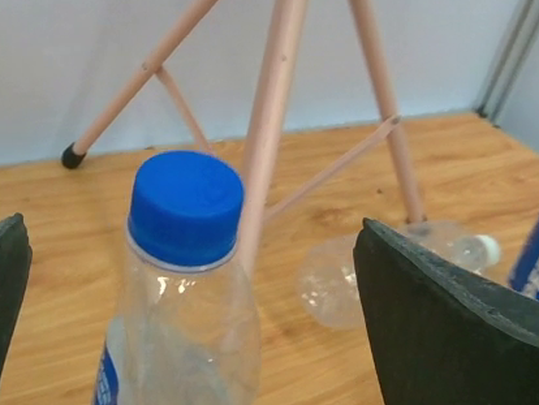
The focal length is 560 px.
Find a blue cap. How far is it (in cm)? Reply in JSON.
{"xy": [186, 193], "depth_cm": 14.9}
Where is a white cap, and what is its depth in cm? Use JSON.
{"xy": [486, 238], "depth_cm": 48.7}
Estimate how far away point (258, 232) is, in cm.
30.7
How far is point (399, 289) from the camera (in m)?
0.12
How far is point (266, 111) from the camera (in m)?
0.31
